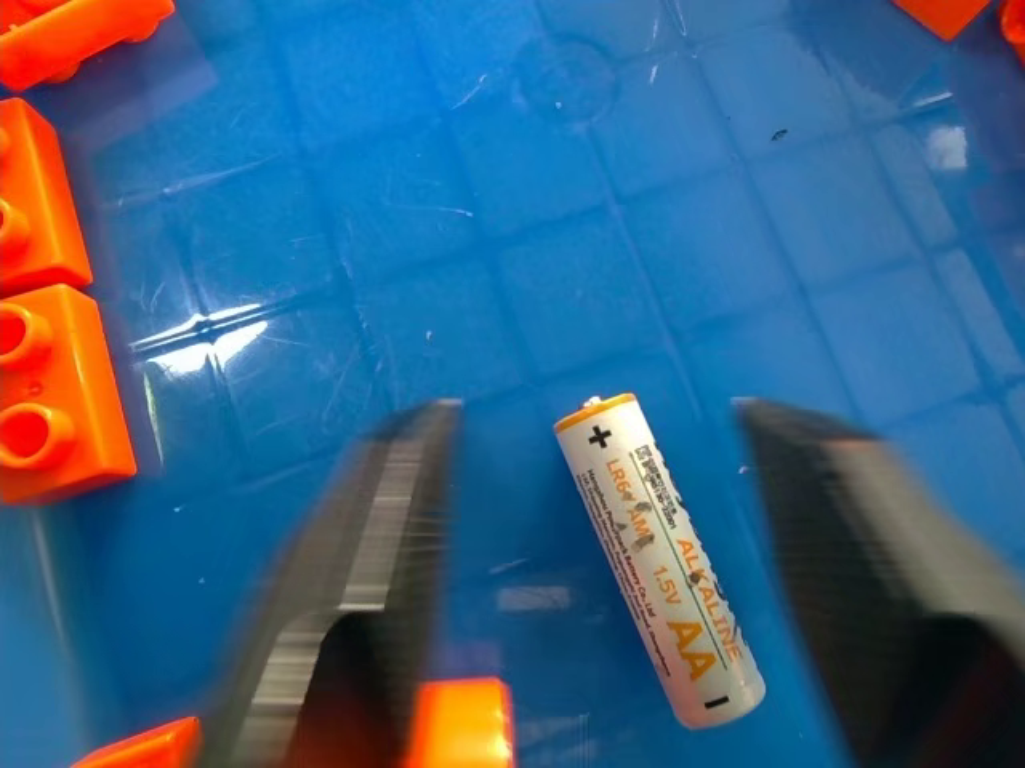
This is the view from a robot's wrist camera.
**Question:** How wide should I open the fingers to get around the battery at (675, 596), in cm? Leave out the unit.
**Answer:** 1.4

